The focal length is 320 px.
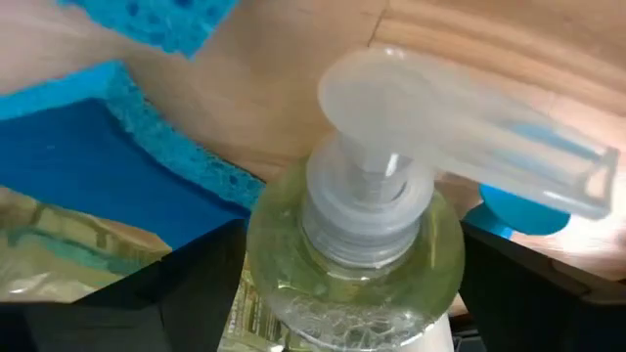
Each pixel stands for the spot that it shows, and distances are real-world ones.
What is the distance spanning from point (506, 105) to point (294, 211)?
0.225 ft

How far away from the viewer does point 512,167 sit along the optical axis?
9.9cm

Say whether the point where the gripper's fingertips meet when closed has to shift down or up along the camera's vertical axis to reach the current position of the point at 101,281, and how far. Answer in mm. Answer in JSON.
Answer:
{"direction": "down", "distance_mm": 31}

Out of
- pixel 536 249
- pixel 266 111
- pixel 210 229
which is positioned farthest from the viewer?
pixel 536 249

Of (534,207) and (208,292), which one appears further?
(534,207)

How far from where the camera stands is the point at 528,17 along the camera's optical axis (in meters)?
0.070

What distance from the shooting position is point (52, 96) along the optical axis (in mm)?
84

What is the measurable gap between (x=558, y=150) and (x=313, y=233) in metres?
0.086

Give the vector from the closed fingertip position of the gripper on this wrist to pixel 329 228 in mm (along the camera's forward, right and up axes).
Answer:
(-30, -8, 6)

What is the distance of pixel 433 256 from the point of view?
0.284 feet

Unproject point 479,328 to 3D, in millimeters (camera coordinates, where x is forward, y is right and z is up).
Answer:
(87, 45, -42)

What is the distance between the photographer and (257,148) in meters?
0.115

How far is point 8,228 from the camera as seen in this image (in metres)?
0.121

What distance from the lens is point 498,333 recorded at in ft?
0.260

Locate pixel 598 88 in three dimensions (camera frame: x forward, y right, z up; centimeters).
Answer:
(8.7, 7.8, 2.5)

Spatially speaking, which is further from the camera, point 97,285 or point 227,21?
point 97,285

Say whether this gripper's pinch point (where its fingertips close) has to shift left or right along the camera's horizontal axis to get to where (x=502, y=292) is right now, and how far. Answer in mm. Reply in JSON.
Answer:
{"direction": "right", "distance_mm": 35}

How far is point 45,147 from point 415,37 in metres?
0.111

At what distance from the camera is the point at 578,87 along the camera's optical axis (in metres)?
0.087

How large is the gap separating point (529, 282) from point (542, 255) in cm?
1.1

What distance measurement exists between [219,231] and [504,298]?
0.077 meters

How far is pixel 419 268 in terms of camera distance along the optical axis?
8.5cm

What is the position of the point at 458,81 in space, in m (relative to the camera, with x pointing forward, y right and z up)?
(0.085, 0.038, 0.026)

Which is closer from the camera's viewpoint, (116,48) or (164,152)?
(116,48)

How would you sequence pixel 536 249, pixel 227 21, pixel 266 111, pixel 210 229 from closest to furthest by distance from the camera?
pixel 227 21 < pixel 266 111 < pixel 210 229 < pixel 536 249

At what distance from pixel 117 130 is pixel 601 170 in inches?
6.34

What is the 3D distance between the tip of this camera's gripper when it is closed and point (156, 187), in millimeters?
70
